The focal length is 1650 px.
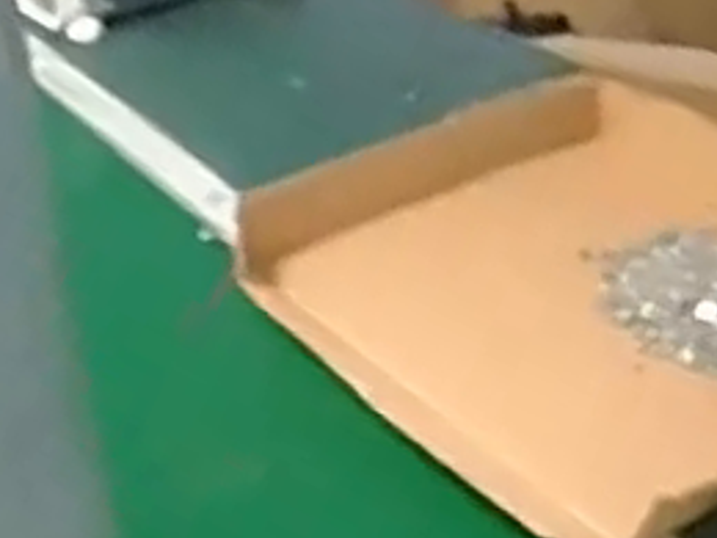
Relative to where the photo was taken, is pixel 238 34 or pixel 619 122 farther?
pixel 238 34

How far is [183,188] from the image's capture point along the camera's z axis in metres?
1.483

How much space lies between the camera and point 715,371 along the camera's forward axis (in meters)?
1.105

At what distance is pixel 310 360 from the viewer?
3.735 feet

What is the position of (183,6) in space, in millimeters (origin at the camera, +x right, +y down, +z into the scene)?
(-207, -310, 1962)

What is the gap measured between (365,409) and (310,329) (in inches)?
4.19

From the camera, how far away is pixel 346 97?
1.720 metres

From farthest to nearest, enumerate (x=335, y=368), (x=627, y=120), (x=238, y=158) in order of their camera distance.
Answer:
(x=238, y=158)
(x=627, y=120)
(x=335, y=368)

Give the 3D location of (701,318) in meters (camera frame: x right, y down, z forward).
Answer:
(0.241, 0.035, 1.148)

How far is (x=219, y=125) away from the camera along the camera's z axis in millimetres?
1702

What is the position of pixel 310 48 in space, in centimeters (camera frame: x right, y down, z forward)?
(-5.3, -24.6, 183.9)

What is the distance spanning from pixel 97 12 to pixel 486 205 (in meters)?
0.746

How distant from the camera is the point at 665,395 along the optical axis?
1091 millimetres

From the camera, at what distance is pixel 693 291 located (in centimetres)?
117.3

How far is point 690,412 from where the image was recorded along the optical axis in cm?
107.1

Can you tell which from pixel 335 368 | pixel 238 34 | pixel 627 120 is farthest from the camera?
pixel 238 34

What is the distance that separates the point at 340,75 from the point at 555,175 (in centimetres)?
43.9

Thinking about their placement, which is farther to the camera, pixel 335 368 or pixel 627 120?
pixel 627 120

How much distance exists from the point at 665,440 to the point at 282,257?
0.379 m

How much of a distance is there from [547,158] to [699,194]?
0.149 metres

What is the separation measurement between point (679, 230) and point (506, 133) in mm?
201

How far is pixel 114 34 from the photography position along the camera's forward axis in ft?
6.286

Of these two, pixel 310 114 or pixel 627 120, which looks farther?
pixel 310 114
